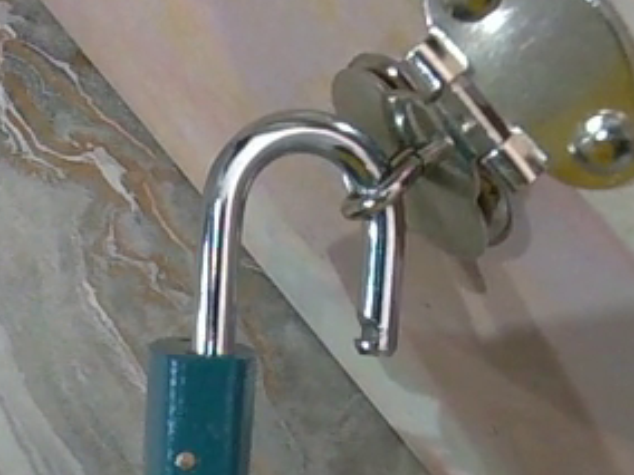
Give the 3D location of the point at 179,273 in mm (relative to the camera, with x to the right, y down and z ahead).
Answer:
(-22, 6, 136)

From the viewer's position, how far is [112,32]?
129 millimetres

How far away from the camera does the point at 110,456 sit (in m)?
0.124

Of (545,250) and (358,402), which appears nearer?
(545,250)

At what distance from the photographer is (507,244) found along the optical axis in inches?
3.50

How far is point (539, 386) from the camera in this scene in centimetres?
10.2

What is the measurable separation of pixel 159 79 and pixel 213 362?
0.059 meters

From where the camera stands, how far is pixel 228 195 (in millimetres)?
84

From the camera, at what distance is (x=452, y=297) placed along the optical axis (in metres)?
0.103

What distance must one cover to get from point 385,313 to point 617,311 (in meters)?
0.021

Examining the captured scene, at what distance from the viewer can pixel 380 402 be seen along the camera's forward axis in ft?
0.452

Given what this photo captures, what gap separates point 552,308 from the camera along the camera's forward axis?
9.1cm

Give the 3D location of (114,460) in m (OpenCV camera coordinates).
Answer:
(-0.030, 0.033, 0.124)

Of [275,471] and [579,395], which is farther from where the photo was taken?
[275,471]

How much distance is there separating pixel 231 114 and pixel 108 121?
31 mm

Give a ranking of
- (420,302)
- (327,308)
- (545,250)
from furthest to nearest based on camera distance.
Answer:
(327,308)
(420,302)
(545,250)

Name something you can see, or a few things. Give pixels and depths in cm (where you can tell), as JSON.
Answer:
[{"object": "padlock", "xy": [193, 473], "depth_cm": 8.1}, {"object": "hasp", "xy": [510, 76]}]

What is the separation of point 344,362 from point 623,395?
5.5 centimetres
